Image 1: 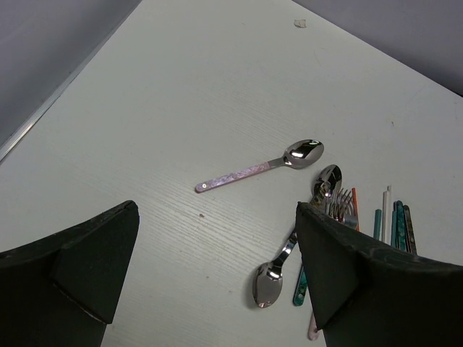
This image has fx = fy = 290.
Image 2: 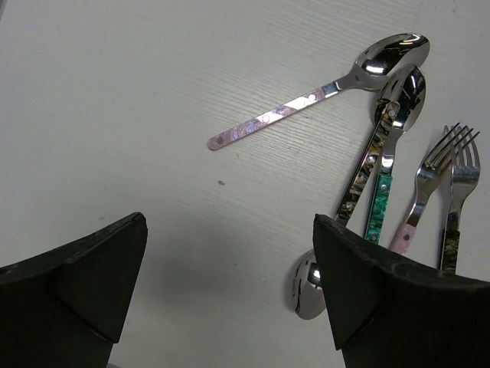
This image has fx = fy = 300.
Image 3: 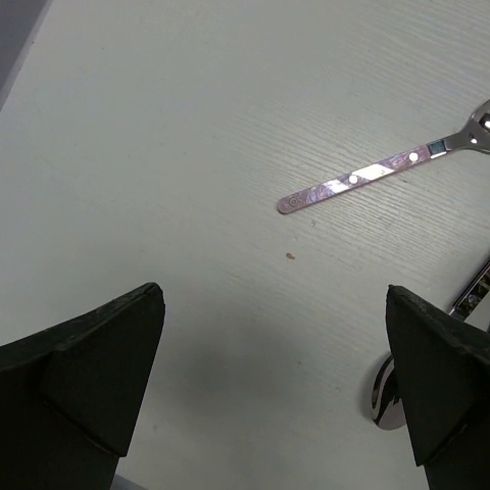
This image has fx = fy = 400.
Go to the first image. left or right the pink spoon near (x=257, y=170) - right
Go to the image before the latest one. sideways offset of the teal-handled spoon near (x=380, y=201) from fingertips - right 13.5 cm
